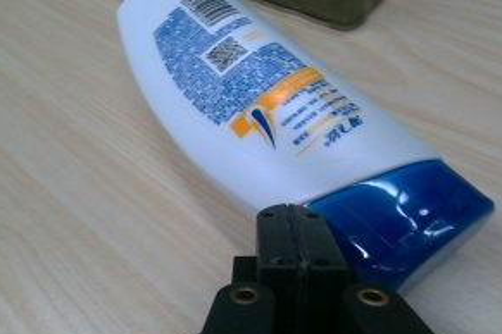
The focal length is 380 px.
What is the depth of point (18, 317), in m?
0.14
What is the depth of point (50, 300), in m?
0.14
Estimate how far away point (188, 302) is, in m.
0.13
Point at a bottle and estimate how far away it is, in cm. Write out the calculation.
Pixel: (282, 133)
Endpoints: (236, 200), (332, 74)
Apparent span = √((332 − 236)² + (200 − 74)²) = 158 px
Actual span ≈ 5.5 cm
Distance from the camera = focal length × actual span / apparent span = 380 × 5.5 / 158 = 13.2 cm
